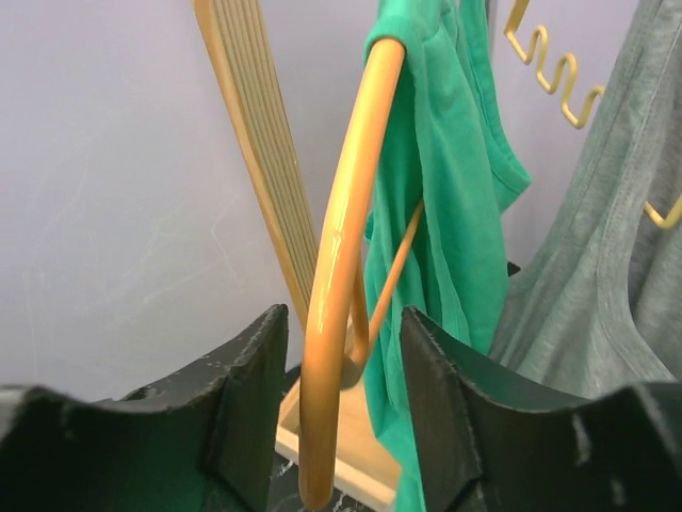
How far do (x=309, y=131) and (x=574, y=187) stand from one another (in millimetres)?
303

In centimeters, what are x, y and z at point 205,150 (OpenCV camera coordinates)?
(-14.0, -10.9, 41.5)

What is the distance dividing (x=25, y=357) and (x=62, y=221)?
15.1cm

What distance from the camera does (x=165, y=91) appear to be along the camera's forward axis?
0.369 m

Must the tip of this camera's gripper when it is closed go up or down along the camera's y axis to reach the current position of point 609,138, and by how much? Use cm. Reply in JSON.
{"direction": "up", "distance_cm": 8.3}

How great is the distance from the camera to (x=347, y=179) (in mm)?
122

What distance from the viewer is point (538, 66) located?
1.012ft

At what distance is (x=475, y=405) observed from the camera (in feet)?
0.210

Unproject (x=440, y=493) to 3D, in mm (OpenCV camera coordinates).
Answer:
(20, 48, 85)

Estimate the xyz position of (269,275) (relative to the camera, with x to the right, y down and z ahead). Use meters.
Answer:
(-0.099, 0.020, 0.541)

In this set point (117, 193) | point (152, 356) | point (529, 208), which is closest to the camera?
point (117, 193)

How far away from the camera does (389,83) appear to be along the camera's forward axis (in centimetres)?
13.4

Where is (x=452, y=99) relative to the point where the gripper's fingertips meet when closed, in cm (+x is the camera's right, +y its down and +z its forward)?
(4.9, -9.0, 3.4)

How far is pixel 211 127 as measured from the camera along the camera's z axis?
1.337 feet

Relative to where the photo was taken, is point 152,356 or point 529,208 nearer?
point 152,356

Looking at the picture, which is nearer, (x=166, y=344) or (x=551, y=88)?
(x=551, y=88)

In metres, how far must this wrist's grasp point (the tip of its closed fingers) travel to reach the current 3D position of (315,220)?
0.395

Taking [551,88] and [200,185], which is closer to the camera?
[551,88]

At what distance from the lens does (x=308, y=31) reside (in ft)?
1.357

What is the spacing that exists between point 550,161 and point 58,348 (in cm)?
62.6

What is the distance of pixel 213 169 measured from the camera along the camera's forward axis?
1.410ft

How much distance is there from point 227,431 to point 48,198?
37.4 centimetres

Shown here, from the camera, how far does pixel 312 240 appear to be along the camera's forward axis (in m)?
0.425

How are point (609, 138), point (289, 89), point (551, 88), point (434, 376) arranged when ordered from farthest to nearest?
point (289, 89), point (551, 88), point (609, 138), point (434, 376)

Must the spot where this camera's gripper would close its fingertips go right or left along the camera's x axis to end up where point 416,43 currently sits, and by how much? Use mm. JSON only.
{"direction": "right", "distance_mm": 26}

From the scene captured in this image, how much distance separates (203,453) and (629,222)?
0.224m

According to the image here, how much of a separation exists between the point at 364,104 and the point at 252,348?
0.081 metres
